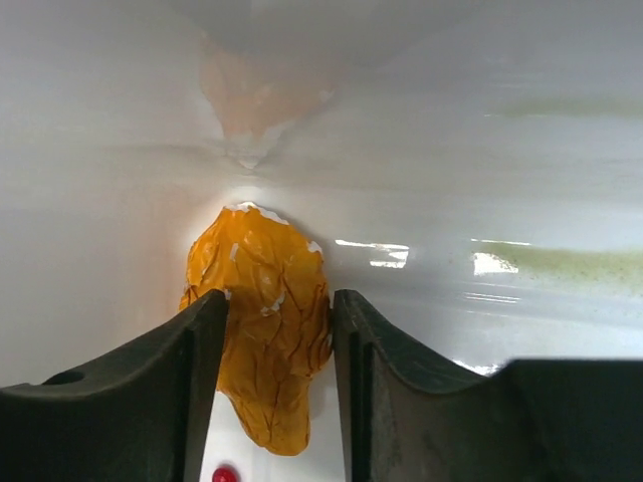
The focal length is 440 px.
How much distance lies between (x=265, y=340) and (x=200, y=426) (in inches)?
1.73

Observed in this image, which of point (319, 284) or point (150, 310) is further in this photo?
point (150, 310)

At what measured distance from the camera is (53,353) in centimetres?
19.5

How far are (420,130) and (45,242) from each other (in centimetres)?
16.7

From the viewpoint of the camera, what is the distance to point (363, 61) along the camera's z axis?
15.0cm

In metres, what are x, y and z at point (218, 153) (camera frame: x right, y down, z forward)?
(-0.040, -0.034, 0.166)

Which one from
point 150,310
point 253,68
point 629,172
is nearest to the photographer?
point 629,172

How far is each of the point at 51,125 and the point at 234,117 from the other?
3.38 inches

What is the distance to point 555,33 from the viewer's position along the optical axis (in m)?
0.14

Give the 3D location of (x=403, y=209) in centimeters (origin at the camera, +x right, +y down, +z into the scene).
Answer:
(2.8, -1.1, 15.0)

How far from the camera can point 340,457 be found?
0.17 meters

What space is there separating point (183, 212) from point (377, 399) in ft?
0.42

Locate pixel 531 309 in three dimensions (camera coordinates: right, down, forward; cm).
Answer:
(6.9, 2.3, 14.6)

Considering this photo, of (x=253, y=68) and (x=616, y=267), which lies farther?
(x=253, y=68)

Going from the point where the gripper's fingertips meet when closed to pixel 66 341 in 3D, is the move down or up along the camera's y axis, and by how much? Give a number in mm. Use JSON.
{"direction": "down", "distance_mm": 27}

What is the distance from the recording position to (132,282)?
0.593 feet

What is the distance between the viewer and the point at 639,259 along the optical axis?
0.14m

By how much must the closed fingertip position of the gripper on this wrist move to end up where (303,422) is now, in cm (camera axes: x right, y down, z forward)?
(0.8, 4.5, 0.4)

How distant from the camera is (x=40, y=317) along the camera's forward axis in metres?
0.19

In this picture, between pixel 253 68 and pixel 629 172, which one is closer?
pixel 629 172

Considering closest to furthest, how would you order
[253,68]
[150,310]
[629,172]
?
[629,172] → [253,68] → [150,310]

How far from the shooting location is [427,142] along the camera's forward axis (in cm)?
14.7

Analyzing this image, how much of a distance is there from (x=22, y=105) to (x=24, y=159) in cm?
2.3

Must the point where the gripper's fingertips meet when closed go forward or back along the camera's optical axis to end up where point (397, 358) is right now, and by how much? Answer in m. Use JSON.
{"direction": "back", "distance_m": 0.065}

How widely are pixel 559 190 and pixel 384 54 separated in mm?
72

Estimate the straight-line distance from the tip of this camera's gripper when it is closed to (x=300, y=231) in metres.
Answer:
0.03

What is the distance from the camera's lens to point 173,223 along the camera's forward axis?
0.568 ft
